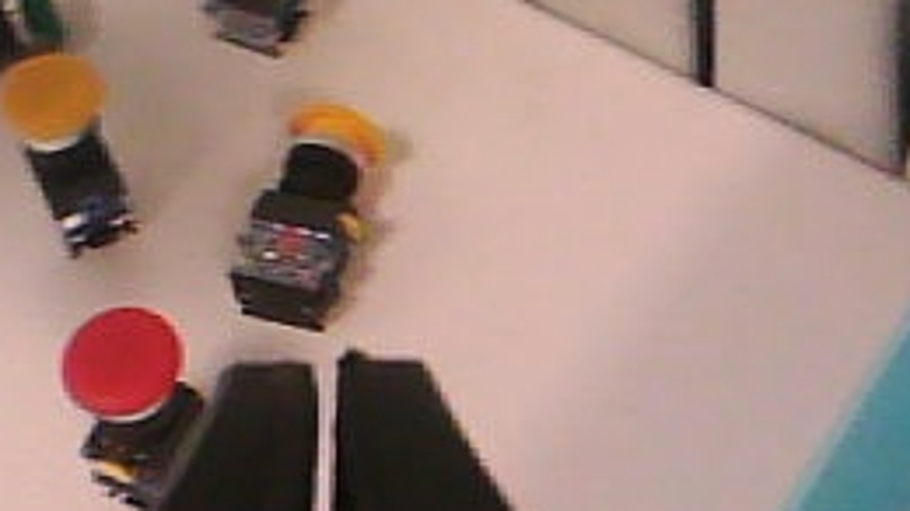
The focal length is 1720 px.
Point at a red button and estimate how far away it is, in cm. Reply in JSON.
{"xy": [124, 355], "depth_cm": 53.0}
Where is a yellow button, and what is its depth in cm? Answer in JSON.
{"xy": [54, 92], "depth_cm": 60.1}
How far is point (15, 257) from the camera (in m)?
0.653
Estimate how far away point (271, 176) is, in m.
0.662
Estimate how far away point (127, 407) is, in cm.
51.9
